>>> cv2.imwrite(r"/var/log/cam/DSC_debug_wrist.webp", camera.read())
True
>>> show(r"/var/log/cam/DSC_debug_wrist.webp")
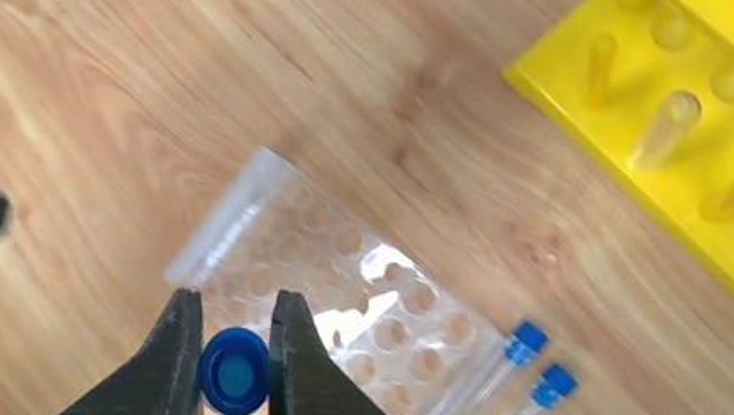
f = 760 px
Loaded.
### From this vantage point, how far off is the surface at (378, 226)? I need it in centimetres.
Around 35.7 centimeters.

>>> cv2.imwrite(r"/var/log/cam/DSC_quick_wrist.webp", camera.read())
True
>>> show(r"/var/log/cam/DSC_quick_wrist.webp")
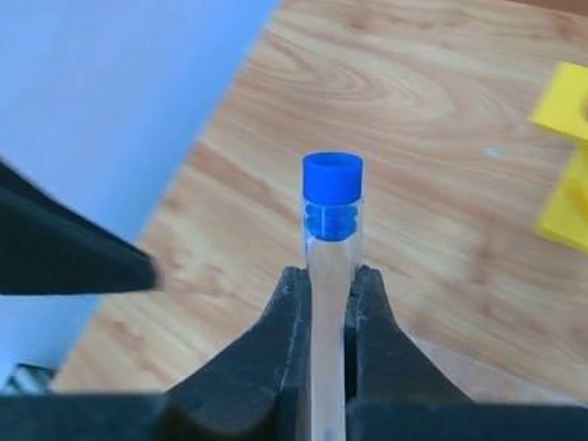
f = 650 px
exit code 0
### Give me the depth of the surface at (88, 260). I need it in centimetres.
Around 23.4 centimeters.

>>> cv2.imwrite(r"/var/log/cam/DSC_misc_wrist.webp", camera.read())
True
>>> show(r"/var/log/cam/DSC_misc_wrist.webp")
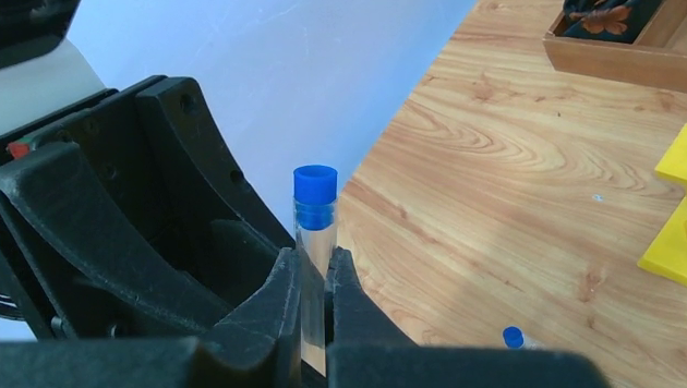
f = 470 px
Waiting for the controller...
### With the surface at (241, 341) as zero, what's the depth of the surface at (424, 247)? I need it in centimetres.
Around 41.7 centimeters.

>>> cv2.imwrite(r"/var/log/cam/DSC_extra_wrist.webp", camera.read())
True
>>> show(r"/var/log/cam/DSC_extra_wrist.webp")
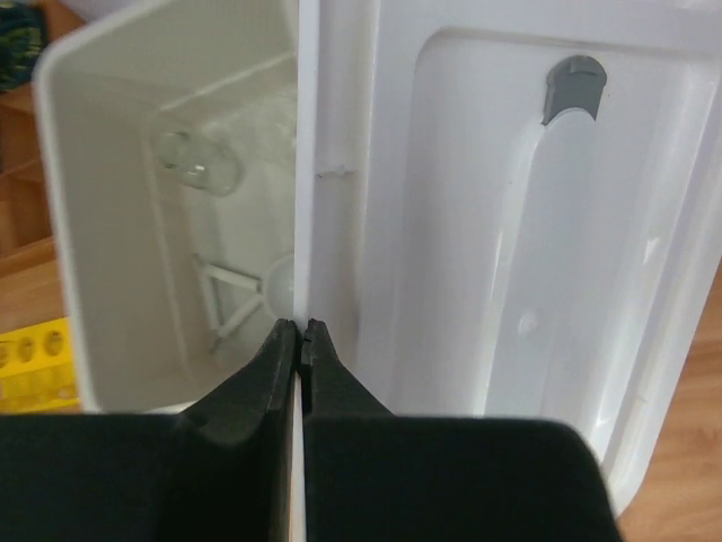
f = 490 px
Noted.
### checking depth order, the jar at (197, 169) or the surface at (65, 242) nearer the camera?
The surface at (65, 242).

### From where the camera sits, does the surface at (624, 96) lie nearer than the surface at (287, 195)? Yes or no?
Yes.

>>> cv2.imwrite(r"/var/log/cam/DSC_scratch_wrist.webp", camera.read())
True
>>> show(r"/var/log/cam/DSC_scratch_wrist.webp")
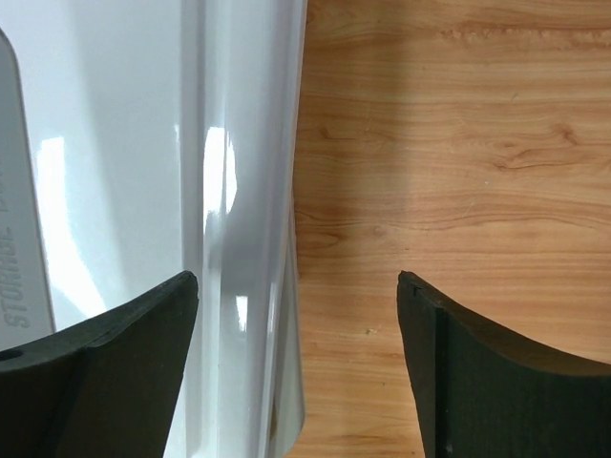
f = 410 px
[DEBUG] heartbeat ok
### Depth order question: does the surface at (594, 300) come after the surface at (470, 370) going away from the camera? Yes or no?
Yes.

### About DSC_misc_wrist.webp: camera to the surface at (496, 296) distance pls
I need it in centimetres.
Around 42.2 centimeters.

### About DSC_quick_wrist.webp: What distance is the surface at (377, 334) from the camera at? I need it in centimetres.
Around 10.3 centimeters.

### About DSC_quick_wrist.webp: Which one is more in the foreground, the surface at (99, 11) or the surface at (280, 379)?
The surface at (280, 379).

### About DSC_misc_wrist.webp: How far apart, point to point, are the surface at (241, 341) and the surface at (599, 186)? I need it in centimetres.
Around 41.7 centimeters.

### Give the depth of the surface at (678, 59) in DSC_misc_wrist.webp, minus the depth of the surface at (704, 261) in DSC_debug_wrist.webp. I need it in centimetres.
5.9 centimeters.

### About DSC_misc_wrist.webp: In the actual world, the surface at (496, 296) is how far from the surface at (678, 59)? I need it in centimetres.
Around 24.6 centimeters.

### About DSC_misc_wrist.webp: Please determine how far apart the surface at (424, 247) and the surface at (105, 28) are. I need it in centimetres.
Around 38.6 centimeters.

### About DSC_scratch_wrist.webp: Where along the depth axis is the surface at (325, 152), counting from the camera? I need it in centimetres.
Around 29.3 centimeters.

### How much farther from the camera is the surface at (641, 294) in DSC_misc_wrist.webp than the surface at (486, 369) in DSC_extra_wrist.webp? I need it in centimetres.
19.0 centimeters.

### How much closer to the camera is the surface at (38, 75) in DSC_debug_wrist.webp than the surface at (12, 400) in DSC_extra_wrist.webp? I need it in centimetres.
8.2 centimeters.

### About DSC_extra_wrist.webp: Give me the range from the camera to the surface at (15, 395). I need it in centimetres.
Around 49.0 centimeters.

